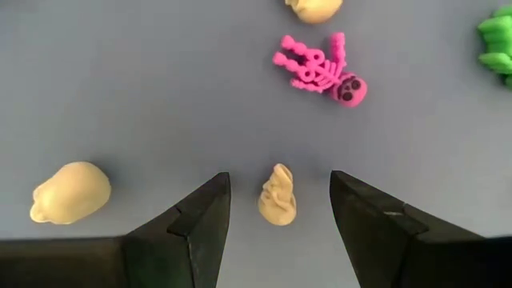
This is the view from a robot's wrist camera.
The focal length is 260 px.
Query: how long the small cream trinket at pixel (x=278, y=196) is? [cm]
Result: It's 2.5 centimeters long.
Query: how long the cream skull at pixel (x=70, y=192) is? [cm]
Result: It's 3.3 centimeters long.
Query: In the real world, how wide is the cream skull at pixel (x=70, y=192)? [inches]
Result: 0.7 inches, roughly.
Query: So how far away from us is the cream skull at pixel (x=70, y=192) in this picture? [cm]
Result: Roughly 9.1 centimeters from the viewpoint.
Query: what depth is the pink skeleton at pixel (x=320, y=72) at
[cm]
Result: 8.8 centimeters or so.
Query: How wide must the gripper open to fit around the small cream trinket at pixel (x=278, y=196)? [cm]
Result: The small cream trinket at pixel (x=278, y=196): about 1.3 centimeters.
